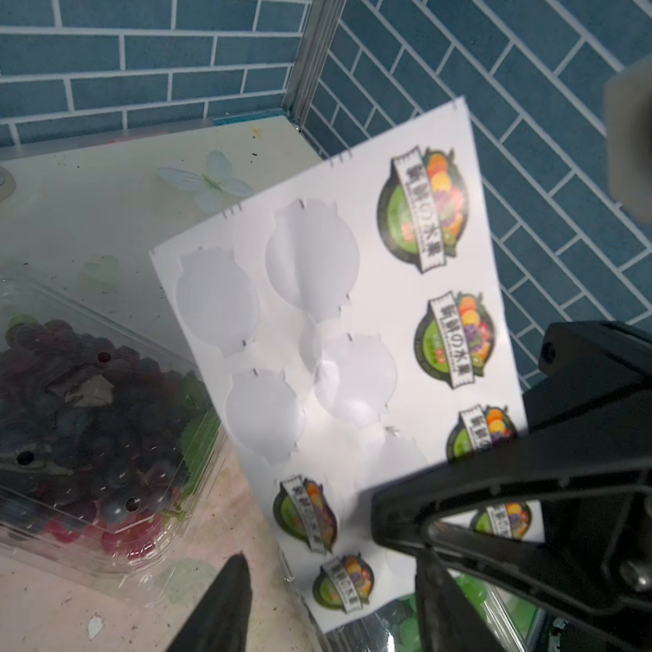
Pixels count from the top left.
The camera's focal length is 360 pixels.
[request] If the dark-grape box @ (47,394) gets towed away from the middle of the image, which side goes first, right or left?
[reply] left
[request] Which way should the dark-grape box @ (47,394) slide to reach the nearer side edge of the photo, left or right?
[reply] left
